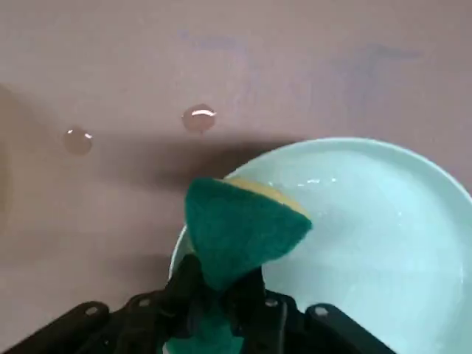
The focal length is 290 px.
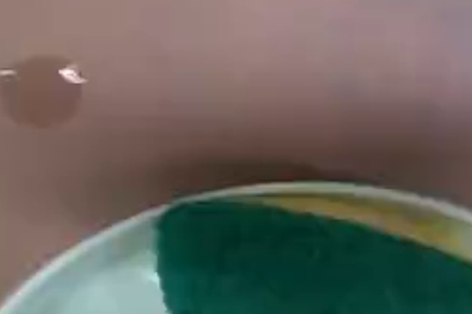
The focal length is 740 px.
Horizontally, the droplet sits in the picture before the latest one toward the left.
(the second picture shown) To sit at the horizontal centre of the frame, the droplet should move right.
